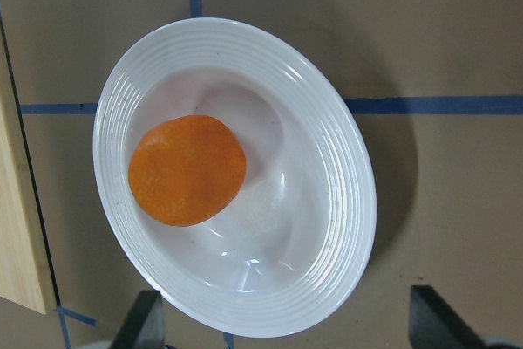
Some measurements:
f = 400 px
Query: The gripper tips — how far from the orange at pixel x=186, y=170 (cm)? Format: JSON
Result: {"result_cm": 10.5}
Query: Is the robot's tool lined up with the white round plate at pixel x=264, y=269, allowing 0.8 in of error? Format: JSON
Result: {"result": false}
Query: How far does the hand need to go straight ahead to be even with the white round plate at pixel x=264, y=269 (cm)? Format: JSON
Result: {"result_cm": 13.0}
